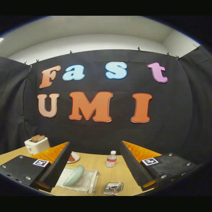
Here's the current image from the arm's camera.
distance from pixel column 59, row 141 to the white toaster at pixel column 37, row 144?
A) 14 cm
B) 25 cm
B
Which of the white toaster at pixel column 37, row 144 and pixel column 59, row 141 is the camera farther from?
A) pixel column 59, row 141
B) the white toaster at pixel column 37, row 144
A
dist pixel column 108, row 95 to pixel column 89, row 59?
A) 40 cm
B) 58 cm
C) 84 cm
A
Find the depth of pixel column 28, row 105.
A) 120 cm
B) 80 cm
B
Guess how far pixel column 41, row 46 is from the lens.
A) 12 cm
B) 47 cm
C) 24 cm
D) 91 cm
D
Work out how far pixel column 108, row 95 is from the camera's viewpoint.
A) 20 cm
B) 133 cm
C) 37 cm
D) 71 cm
D
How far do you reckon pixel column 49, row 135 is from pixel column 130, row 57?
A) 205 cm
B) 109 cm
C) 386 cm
B
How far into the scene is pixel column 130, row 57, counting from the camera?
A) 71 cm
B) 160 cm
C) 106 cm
A
